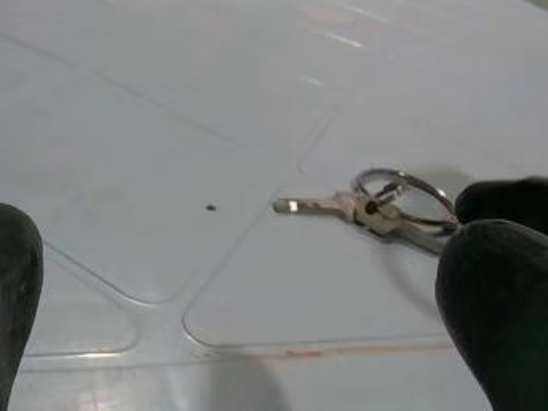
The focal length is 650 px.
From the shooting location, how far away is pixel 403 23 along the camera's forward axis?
22.08 inches

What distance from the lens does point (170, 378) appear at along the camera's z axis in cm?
15.2

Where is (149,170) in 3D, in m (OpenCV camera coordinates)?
(-0.046, -0.013, 0.235)

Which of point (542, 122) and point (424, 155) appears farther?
point (542, 122)

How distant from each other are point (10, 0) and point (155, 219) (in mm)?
250

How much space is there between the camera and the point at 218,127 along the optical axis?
283mm

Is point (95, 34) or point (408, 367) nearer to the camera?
point (408, 367)

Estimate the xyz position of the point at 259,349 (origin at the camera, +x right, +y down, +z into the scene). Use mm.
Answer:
(-4, 37, 169)

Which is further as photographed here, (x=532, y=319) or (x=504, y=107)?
(x=504, y=107)

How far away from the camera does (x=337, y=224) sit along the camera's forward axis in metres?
0.235

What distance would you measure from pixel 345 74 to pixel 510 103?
110 mm

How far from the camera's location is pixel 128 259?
186mm

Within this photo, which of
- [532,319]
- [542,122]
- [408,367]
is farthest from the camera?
[542,122]

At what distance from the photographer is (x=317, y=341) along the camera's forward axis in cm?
17.8

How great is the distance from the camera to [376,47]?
18.61 inches

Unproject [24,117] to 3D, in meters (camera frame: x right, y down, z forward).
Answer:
(-0.100, -0.035, 0.249)

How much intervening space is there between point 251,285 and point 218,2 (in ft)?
1.134

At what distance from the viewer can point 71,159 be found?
0.228 meters

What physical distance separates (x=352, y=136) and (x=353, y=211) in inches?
2.95

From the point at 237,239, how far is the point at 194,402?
71 mm

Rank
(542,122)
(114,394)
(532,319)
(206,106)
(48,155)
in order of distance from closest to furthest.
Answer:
(532,319)
(114,394)
(48,155)
(206,106)
(542,122)

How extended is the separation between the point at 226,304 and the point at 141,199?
56 millimetres

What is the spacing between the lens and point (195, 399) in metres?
0.149
